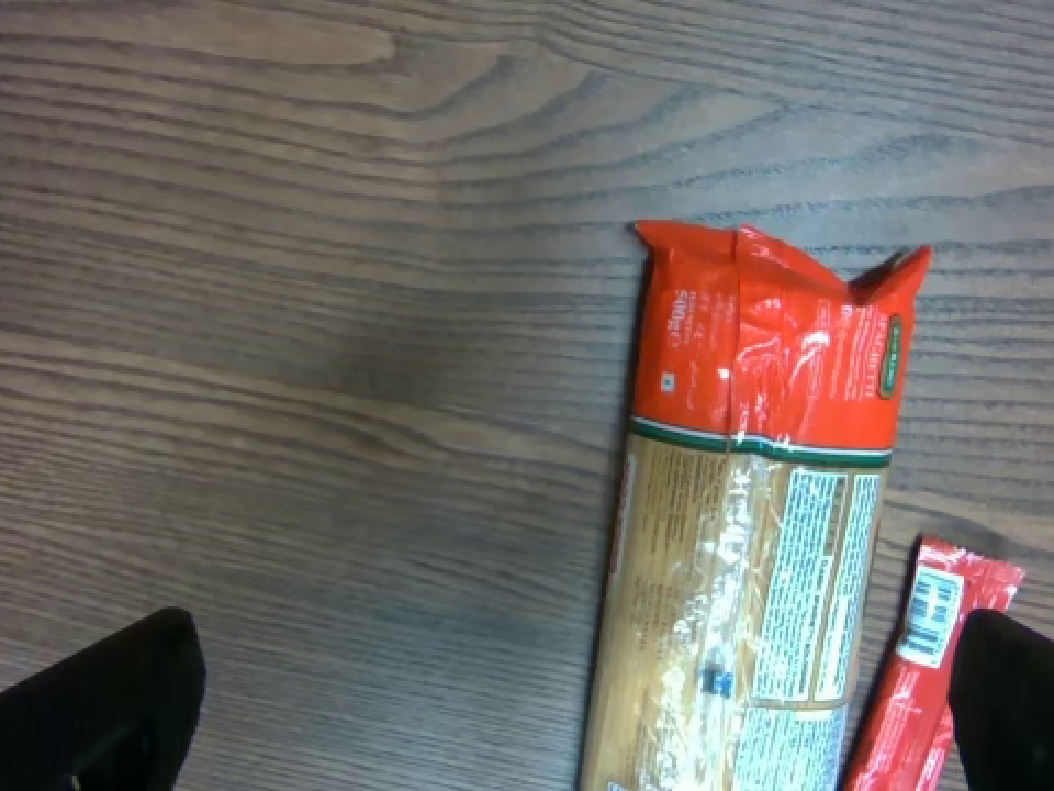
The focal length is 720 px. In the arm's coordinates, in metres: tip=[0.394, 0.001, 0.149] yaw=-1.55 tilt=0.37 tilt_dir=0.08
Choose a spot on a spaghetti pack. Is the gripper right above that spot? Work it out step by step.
Spaghetti pack: at (754, 548)
Where the gripper would land: (576, 455)
Gap right in the picture ≈ 0.054 m
Gap up in the picture ≈ -0.022 m
Picture right, in the arm's axes = (cos(yaw), sin(yaw)) = (cos(-1.55), sin(-1.55)) = (0.021, -1.000)
Picture up, in the arm's axes = (-sin(yaw), cos(yaw)) = (1.000, 0.021)
Move = gap right × picture right + gap up × picture up = 0.054 × (0.021, -1.000) + (-0.022) × (1.000, 0.021) = (-0.021, -0.054) m
Goal = tip + move = (0.394, 0.001) + (-0.021, -0.054) = (0.373, -0.053) m
Distance to move = √((-0.021)² + (-0.054)²) = 0.058 m
Lined up (within 0.02 m)? 0.058 ≥ 0.02, so no
